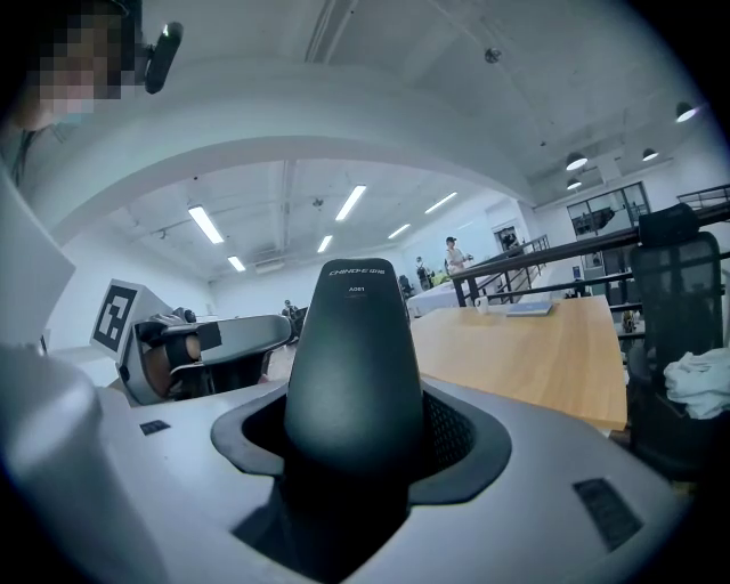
Prompt: Which one is closer to the lens, point 396,314 or point 224,307, in this image? Answer in a sentence.
Response: Point 396,314 is in front.

Prompt: between point 324,340 and point 327,171 which is further from camera
Tell me briefly.
Response: Point 327,171, I'd say.

Prompt: What's the camera depth reading for point 445,221? [m] Tell me briefly.
Response: Depth: 5.22 m.

Prompt: Check if point 273,229 is closer to camera than point 383,364. Write 1 for yes and 0 for no.
Response: 0

Prompt: Distance of point 224,307 relative to point 273,229? [m] Tell me briefly.
Response: About 3.10 m apart.

Prompt: How far are point 396,314 and point 445,221 from each other? [m] Tell me briefly.
Response: About 6.27 m apart.

